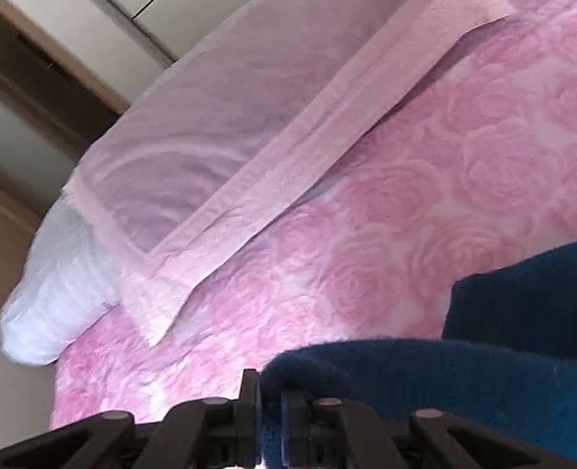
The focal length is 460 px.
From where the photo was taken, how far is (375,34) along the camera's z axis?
1.985 ft

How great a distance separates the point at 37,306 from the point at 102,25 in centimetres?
142.2

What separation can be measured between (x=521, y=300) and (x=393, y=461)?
0.342 m

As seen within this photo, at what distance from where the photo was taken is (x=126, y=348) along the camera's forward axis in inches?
27.66

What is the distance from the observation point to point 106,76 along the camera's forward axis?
5.933 ft

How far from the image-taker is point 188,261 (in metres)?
0.634

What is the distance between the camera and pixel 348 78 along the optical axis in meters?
0.609

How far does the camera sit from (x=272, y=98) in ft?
2.098

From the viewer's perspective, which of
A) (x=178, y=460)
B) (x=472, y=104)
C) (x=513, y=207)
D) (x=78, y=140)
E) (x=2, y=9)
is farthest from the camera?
(x=78, y=140)

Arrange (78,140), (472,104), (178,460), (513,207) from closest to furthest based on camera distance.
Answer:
(178,460), (513,207), (472,104), (78,140)

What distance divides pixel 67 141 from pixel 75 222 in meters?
2.235

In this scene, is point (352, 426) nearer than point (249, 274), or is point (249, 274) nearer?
point (352, 426)

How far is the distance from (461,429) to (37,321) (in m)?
0.826

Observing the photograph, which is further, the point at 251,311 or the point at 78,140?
the point at 78,140

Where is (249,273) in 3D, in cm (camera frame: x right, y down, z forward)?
(-5.3, 5.4, 63.9)

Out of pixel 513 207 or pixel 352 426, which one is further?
pixel 513 207

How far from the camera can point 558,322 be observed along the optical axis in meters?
0.331

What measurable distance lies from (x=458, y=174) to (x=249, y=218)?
0.286 metres

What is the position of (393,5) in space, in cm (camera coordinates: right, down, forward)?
(15.4, -33.6, 60.7)

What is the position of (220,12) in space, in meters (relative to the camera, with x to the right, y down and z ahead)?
(-0.287, -0.985, 1.861)

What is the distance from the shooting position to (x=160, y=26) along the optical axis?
1.823 m

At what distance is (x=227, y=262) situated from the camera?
2.260 ft

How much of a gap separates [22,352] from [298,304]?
0.570 m
